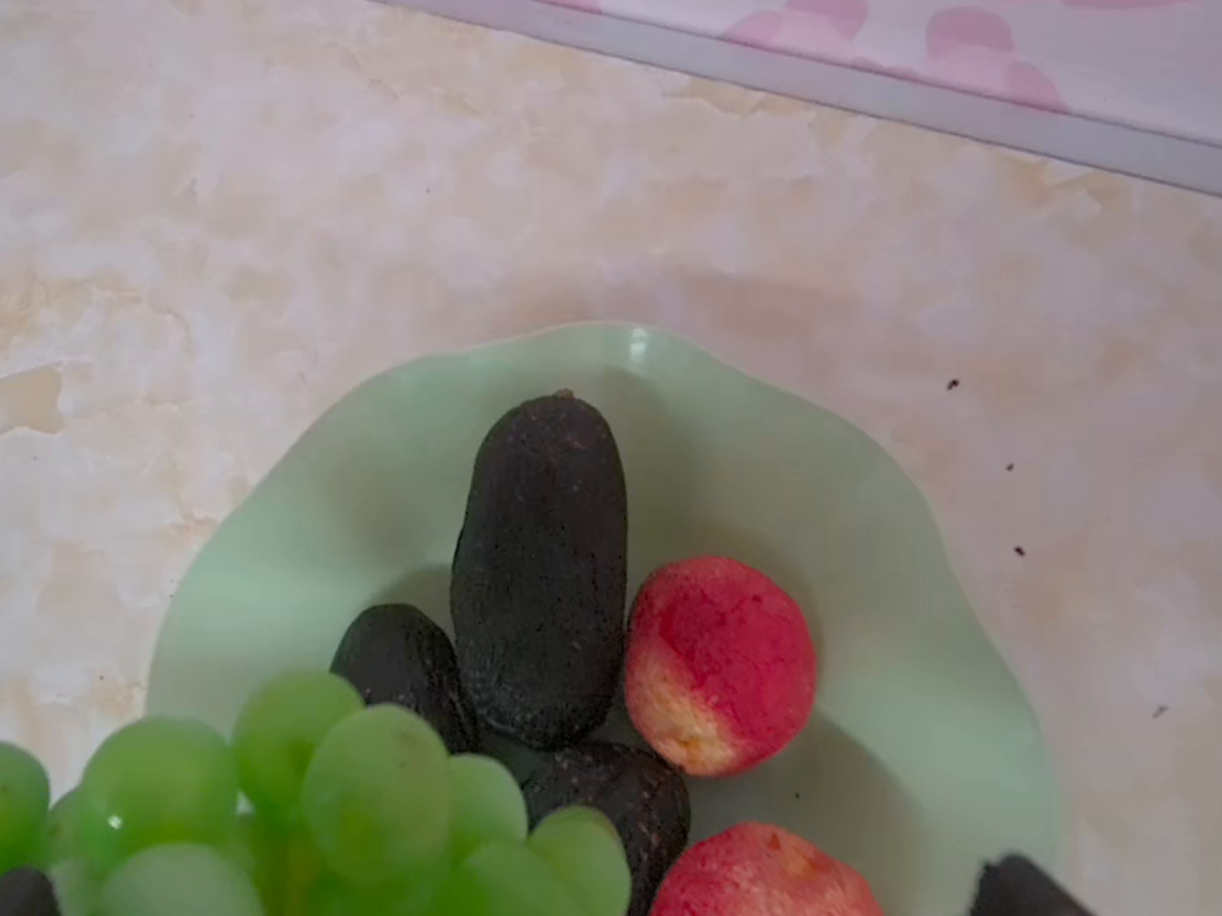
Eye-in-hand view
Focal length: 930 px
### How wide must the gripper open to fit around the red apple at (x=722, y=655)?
I'd estimate 2 inches.

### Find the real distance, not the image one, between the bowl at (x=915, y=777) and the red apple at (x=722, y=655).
The distance is about 2 inches.

